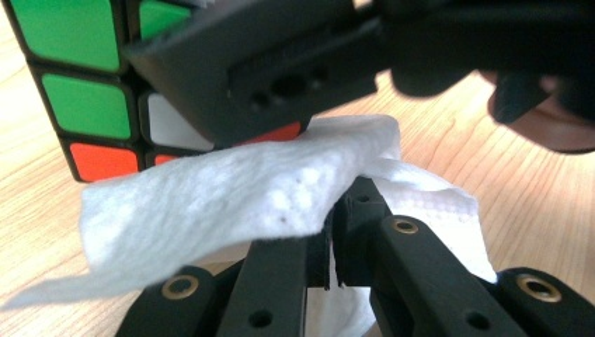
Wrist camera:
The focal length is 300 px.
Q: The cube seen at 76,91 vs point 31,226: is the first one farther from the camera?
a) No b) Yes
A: a) No
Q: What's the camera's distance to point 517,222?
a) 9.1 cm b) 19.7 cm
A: b) 19.7 cm
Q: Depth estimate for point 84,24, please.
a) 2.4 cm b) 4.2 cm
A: b) 4.2 cm
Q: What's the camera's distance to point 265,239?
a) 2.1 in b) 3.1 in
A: b) 3.1 in
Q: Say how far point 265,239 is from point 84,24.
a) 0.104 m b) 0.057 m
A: b) 0.057 m
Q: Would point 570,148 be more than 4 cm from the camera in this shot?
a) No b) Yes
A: b) Yes
